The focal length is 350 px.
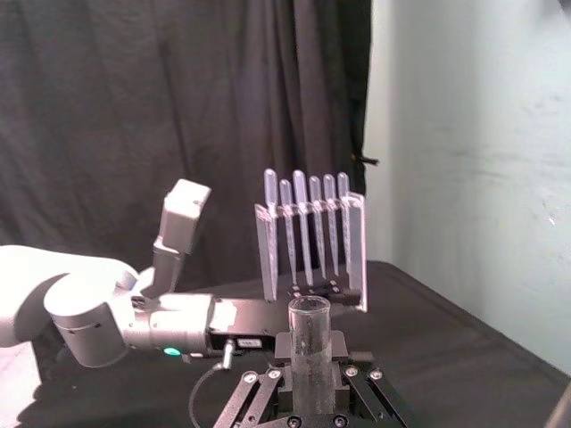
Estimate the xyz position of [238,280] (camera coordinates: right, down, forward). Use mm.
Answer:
(-185, 225, 1301)

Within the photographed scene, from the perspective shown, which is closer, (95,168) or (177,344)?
(177,344)

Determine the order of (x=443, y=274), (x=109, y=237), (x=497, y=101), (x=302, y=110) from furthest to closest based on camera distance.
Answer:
(x=109, y=237), (x=443, y=274), (x=302, y=110), (x=497, y=101)

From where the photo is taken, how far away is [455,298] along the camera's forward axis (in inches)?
40.11

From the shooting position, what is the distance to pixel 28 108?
1.064 meters

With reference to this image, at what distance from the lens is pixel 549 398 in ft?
1.218

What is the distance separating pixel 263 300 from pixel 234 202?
90.5 centimetres

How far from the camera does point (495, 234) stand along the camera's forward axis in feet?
2.769

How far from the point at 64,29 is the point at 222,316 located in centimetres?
112.7

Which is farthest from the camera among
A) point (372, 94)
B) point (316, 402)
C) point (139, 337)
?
point (372, 94)

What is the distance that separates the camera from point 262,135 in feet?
3.653

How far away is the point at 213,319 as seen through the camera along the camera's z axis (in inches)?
13.14

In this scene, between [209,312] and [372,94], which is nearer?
[209,312]

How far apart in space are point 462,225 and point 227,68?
0.859m

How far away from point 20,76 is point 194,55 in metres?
0.514

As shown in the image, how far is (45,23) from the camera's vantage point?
1.019 m

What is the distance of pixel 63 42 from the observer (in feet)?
3.402

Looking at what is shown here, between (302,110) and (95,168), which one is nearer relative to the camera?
(302,110)

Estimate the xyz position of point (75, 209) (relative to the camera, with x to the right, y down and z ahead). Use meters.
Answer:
(-0.706, -0.032, 1.154)

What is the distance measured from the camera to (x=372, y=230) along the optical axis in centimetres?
148.8

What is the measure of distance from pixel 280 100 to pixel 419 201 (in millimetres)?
542

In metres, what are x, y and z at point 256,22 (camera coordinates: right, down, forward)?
(-0.097, -0.593, 1.048)

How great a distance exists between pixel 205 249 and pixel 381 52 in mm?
941
